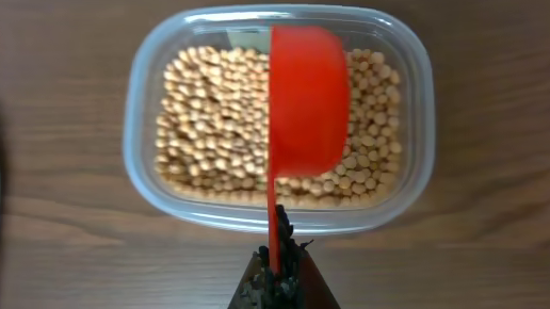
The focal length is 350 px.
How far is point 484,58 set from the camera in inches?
9.69

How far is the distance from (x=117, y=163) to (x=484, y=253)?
0.864ft

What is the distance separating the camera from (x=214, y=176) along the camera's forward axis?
19.5cm

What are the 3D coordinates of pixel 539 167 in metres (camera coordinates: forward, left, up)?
(0.232, -0.177, -0.009)

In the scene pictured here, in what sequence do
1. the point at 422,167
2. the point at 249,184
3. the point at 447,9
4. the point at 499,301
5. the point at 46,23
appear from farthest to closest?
the point at 46,23
the point at 447,9
the point at 499,301
the point at 249,184
the point at 422,167

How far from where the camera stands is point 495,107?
0.240 meters

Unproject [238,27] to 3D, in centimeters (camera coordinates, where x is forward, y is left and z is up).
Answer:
(19.4, 2.1, 7.1)

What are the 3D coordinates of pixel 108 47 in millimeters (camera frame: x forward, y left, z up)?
(273, 133, 85)

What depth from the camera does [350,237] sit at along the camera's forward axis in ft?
0.770

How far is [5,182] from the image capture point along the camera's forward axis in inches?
10.33

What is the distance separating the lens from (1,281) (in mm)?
251

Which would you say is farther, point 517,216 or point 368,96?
point 517,216

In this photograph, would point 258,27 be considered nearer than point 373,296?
Yes

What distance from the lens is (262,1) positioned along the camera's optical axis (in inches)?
10.52

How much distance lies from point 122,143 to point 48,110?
0.226 ft

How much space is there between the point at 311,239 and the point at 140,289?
4.98 inches

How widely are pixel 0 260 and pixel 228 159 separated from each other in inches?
7.99

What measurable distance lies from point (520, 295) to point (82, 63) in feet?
1.162

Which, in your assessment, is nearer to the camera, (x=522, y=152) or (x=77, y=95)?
(x=522, y=152)

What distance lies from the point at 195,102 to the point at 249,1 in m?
0.113

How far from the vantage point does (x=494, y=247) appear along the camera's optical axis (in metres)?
0.226

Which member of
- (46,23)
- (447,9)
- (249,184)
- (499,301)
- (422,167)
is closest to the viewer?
(422,167)

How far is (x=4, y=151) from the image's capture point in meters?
0.266
